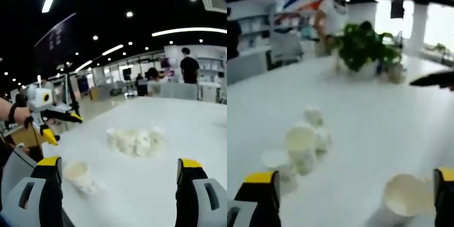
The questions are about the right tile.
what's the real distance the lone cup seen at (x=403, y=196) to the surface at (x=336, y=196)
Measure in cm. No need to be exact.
14
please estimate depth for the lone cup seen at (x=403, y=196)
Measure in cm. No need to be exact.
16
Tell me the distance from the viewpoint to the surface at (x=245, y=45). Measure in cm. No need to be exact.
350
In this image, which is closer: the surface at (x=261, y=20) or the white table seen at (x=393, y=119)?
white table seen at (x=393, y=119)
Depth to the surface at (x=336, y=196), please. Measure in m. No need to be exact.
0.26
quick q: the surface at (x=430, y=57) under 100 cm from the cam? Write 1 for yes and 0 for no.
0
